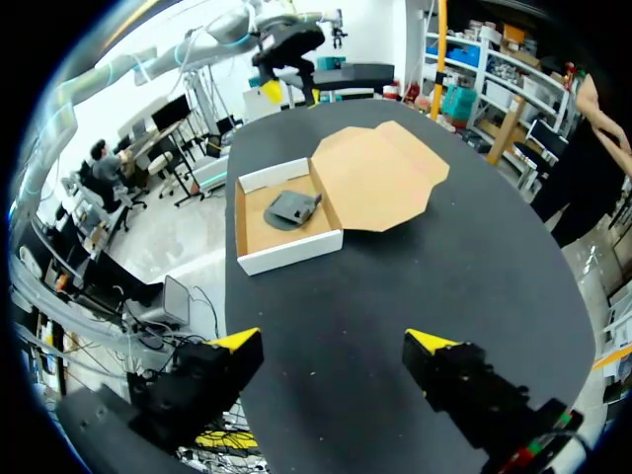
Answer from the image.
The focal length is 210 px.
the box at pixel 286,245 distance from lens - 26.1 centimeters
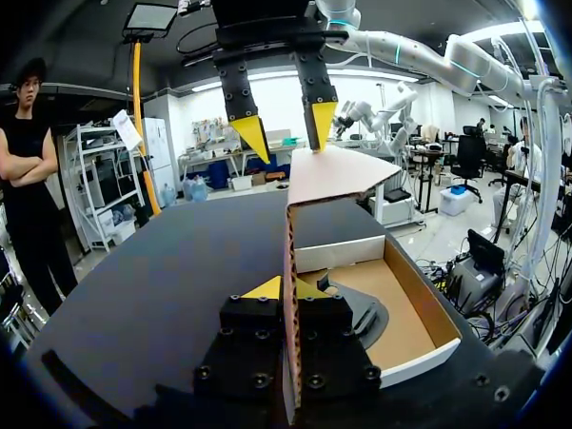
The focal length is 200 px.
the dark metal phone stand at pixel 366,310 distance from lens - 17.7 centimeters
